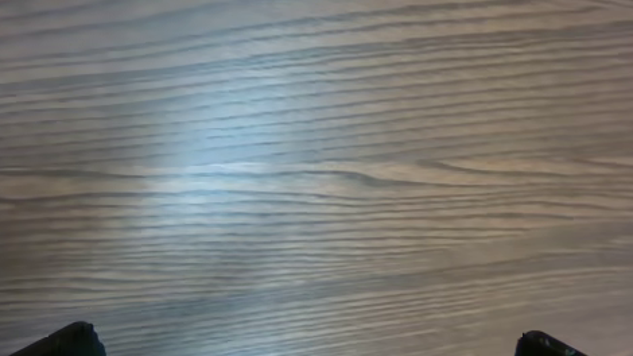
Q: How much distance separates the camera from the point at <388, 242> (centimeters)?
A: 28.1
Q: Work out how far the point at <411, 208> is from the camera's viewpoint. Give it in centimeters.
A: 28.8
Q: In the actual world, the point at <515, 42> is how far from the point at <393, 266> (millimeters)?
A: 185
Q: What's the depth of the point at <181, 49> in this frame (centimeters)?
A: 23.4
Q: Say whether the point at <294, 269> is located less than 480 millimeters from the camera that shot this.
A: yes
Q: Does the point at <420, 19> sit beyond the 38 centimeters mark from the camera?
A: no
